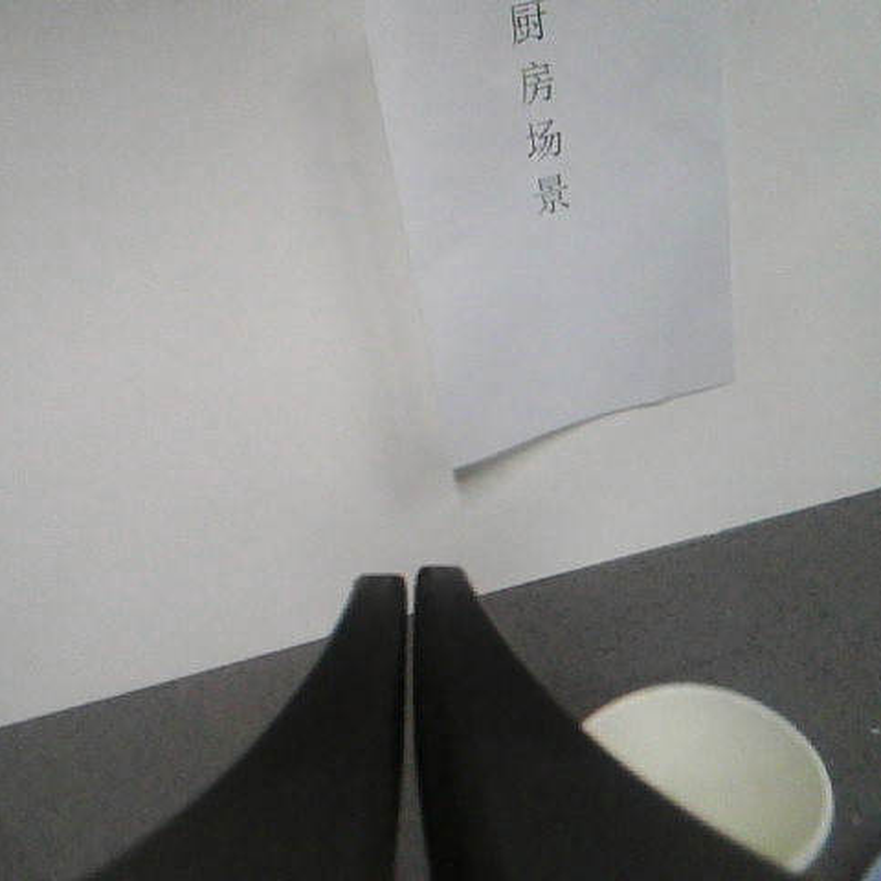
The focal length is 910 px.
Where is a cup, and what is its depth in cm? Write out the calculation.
Pixel: (707, 744)
Endpoints: (631, 694), (830, 826)
Size in the image = √((830 − 631)² + (826 − 694)²) = 239 px
Physical size ≈ 8.2 cm
Depth = focal length × physical size / size in the image = 910 × 8.2 / 239 = 31.2 cm
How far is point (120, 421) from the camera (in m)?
0.585
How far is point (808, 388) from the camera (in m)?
0.633
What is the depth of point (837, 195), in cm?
58.4
